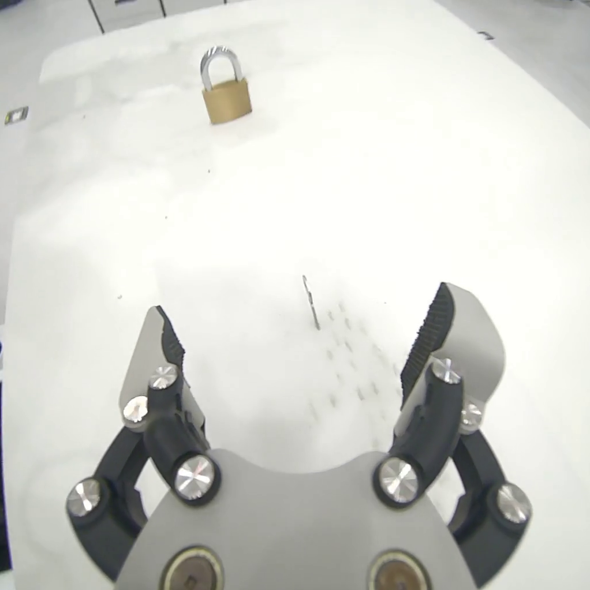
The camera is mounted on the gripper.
The real-world width of the padlock is close to 4 cm.
From the camera's viewpoint, the farther of the padlock and the thin key is the padlock.
